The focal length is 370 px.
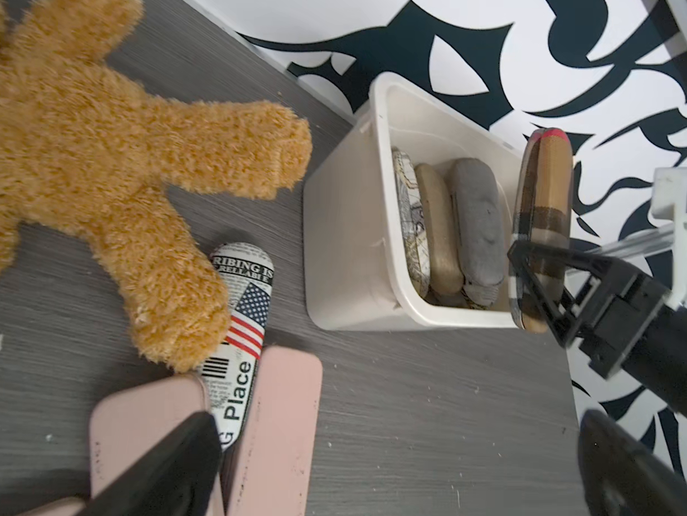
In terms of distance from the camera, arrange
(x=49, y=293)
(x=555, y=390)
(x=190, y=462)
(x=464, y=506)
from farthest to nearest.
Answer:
(x=555, y=390)
(x=464, y=506)
(x=49, y=293)
(x=190, y=462)

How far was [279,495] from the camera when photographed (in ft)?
1.076

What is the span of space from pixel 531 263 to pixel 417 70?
0.362 m

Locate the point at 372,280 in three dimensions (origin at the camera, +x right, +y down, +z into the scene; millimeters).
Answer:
(27, 16, 315)

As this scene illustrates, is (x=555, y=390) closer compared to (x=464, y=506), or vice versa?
(x=464, y=506)

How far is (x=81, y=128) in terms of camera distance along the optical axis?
10.26 inches

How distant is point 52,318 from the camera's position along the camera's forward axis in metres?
0.303

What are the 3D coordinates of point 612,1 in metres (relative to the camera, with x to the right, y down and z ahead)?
(0.329, -0.292, 0.394)

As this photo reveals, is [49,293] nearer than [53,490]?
No

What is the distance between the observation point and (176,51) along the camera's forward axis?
42.5 cm

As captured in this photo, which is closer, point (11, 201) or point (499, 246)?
point (11, 201)

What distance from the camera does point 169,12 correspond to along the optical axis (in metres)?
0.434

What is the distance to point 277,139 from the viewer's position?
281 mm

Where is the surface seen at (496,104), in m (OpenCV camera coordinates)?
(0.243, -0.228, 0.548)

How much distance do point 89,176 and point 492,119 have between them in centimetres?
53.6

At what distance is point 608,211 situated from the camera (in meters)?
0.729

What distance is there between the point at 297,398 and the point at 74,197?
0.743 ft

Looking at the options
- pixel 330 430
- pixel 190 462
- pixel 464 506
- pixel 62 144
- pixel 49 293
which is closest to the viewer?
pixel 190 462

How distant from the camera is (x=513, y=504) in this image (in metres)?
0.544

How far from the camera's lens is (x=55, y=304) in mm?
306

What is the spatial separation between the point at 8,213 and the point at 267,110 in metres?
0.174

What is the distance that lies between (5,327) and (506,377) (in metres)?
0.622

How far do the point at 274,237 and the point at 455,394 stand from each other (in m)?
0.331
